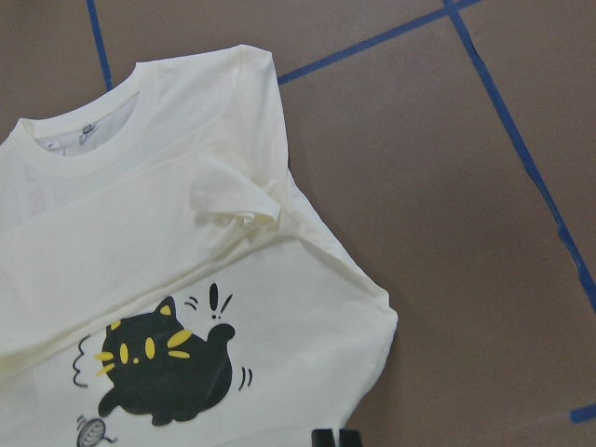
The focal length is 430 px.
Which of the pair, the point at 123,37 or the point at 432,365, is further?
the point at 123,37

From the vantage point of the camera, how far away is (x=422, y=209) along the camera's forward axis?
1.370 ft

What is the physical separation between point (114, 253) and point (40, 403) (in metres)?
0.174

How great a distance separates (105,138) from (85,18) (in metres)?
0.182

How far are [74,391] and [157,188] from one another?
0.230 meters

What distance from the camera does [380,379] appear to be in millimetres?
392

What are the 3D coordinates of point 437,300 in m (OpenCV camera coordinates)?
(0.127, 0.072, 0.397)

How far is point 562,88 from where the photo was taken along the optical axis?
0.414m

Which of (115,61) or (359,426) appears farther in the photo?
(115,61)

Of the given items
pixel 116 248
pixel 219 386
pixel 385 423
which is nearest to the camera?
pixel 385 423

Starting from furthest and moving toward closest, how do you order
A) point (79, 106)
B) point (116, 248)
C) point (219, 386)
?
point (79, 106) → point (116, 248) → point (219, 386)

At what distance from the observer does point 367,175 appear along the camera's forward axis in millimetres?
436

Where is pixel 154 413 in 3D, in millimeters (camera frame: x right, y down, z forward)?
(-144, 191, 427)

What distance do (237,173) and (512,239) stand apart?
279 millimetres

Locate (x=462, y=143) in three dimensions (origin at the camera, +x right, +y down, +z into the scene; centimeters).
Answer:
(16.0, -7.7, 42.3)

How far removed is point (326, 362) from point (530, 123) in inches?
11.82

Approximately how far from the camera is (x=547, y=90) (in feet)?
1.367

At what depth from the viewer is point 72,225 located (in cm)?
49.6

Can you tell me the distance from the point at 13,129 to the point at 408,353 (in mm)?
536

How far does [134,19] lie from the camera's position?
0.543m

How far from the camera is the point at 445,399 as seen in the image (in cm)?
37.8

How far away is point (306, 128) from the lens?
0.460m
